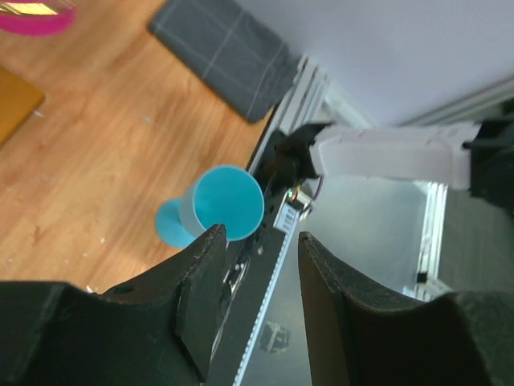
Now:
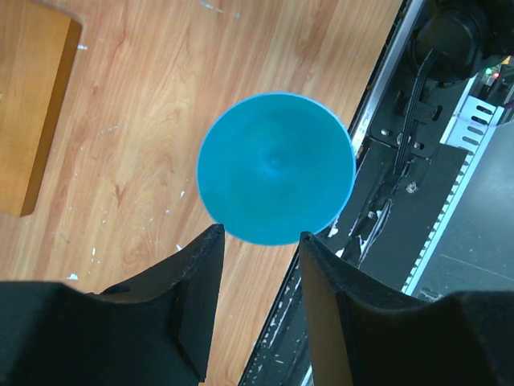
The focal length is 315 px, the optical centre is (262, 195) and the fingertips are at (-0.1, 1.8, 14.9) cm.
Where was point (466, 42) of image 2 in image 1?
[293, 171]
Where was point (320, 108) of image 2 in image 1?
[252, 181]
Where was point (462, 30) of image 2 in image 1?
[292, 165]
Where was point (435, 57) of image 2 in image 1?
[275, 176]
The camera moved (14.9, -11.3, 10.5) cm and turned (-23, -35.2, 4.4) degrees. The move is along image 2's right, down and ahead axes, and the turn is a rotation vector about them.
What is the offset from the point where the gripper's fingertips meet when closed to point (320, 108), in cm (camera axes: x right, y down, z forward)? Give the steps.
Match in image 1: (252, 181)
Lens distortion: small
With the camera's turn undone = (252, 181) rotated by (23, 35.2, -4.4) degrees = (478, 13)
Shift in x = 478 - 320 = 158 px
Pixels from centre = 478 - 262 = 216 px
Depth = (focal length · move right - pixels from centre · move ahead) / shift = (315 · 14.9 - 216 · 10.5) / 158 = (4693.5 - 2268) / 158 = 2425.5 / 158 = 15.4 cm
Right of the camera = (x - centre x) · depth / focal length = (320 - 262) · 15.4 / 315 = 2.8 cm
Down from the camera = (y - centre y) · depth / focal length = (108 - 195) · 15.4 / 315 = -4.3 cm
Offset = (right, down, depth) - fingertips = (2.8, -4.3, 15.4) - (-0.1, 1.8, 14.9) = (2.9, -6.1, 0.5) cm
If I closed now, would that point be between the fingertips? no
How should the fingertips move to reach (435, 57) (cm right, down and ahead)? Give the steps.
Match in image 1: (275, 176)
Lens distortion: small
With the camera's turn undone = (275, 176) rotated by (23, 35.2, -4.4) degrees = (518, -4)
Shift in x = 518 - 435 = 83 px
Pixels from centre = 518 - 262 = 256 px
Depth = (focal length · move right - pixels from centre · move ahead) / shift = (315 · 14.9 - 256 · 10.5) / 83 = (4693.5 - 2688) / 83 = 2005.5 / 83 = 24.2 cm
Right of the camera ≈ 13.6 cm
Down from the camera ≈ -10.8 cm
Offset = (right, down, depth) - fingertips = (13.6, -10.8, 24.2) - (-0.1, 1.8, 14.9) = (13.7, -12.6, 9.3) cm
If I closed now, would that point be between the fingertips? no
